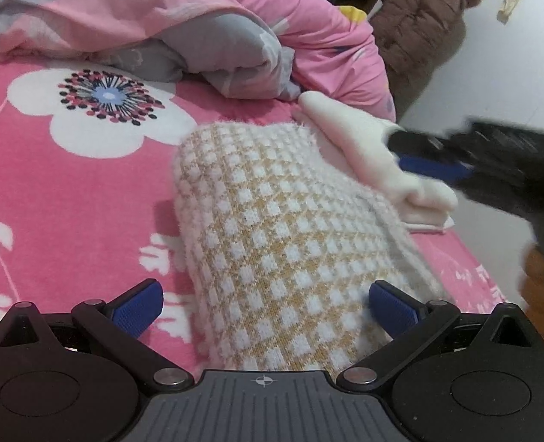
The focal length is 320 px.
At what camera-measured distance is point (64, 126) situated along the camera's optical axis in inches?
9.82

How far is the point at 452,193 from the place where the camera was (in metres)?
0.493

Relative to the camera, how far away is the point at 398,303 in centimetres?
11.6

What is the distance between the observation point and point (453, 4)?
905 millimetres

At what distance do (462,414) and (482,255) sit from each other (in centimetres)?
140.7

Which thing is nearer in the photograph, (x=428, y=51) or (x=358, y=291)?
(x=358, y=291)

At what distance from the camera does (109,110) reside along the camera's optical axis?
0.306 meters

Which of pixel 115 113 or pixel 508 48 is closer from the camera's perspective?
pixel 115 113

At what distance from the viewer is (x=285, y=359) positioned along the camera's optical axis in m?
0.120

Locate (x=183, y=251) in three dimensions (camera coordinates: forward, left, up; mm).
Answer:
(223, 63, -22)

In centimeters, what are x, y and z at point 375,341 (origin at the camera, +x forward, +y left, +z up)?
(12.8, -4.5, -5.3)

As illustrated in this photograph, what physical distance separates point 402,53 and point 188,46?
1.040 metres

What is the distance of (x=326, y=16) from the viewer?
56.6 centimetres

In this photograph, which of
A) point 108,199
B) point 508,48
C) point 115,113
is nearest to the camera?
point 108,199

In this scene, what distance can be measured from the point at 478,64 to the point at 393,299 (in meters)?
1.589

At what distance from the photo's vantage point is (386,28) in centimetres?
108.1

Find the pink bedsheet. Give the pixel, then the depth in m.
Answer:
(28,192), 0.181 m

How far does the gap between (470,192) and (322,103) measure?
0.358 metres
